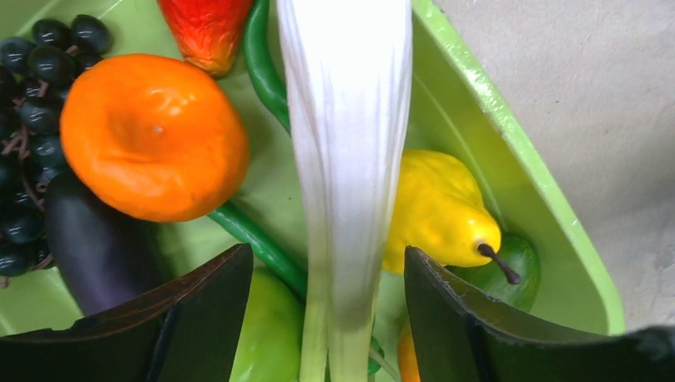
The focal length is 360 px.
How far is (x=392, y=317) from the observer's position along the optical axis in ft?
0.785

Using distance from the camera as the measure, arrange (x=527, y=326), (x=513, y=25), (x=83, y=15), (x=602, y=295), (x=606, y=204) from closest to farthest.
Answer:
(x=527, y=326) → (x=602, y=295) → (x=83, y=15) → (x=513, y=25) → (x=606, y=204)

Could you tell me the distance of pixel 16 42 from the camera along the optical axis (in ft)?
0.606

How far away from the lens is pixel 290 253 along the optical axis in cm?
23.4

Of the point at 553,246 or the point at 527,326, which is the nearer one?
the point at 527,326

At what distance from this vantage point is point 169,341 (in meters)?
0.079

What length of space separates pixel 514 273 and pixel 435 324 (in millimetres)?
85

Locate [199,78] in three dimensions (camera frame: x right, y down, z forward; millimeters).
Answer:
(-66, -54, 173)

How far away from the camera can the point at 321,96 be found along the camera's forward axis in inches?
4.44

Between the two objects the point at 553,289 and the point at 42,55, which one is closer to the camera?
the point at 42,55

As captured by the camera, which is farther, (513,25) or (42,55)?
(513,25)

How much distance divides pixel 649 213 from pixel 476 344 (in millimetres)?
265

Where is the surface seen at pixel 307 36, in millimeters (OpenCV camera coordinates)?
(-9, -48, 112)

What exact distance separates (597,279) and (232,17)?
212 millimetres

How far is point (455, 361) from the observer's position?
3.00 inches

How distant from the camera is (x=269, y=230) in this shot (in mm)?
232

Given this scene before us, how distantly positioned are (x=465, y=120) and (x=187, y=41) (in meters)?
0.139

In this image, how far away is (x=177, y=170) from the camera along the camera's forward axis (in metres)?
0.162

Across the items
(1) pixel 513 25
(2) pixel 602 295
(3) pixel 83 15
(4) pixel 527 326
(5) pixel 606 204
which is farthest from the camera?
(5) pixel 606 204

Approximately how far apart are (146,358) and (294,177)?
0.532 ft

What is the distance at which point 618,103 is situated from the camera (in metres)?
0.231

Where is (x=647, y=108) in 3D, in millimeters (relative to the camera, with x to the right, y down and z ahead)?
(205, -55, 232)

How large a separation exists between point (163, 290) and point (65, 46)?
17.2cm
